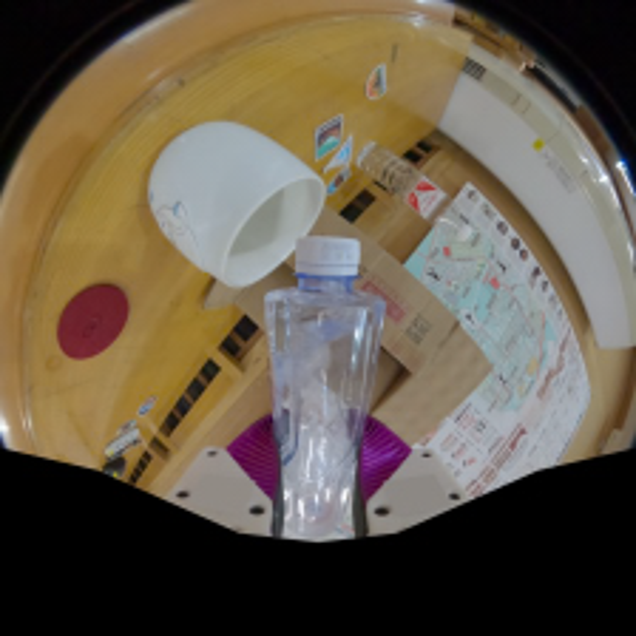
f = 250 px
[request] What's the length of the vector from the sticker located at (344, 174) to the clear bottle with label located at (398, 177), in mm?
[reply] 98
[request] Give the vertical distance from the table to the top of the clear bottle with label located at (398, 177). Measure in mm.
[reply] 153
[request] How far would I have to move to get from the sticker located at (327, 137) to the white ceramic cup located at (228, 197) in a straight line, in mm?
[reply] 235
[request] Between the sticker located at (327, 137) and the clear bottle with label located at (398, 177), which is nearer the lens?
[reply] sticker
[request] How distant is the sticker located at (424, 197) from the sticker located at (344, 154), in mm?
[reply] 141
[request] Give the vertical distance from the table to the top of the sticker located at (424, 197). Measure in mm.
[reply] 151
